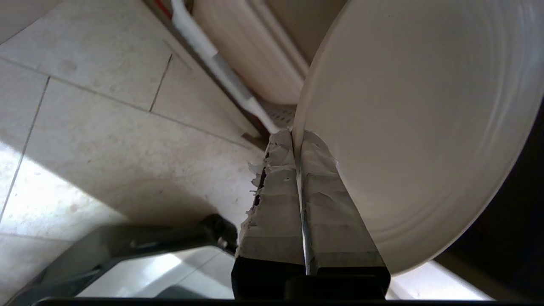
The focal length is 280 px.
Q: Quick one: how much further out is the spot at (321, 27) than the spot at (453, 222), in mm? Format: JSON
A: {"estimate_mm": 101}
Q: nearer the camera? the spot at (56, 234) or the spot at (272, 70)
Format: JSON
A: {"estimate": "spot at (272, 70)"}
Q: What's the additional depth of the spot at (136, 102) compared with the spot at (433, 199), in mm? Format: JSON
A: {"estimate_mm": 381}
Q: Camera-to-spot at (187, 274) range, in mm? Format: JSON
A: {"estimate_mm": 481}
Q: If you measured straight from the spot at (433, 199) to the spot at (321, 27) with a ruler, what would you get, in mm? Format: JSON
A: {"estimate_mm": 211}
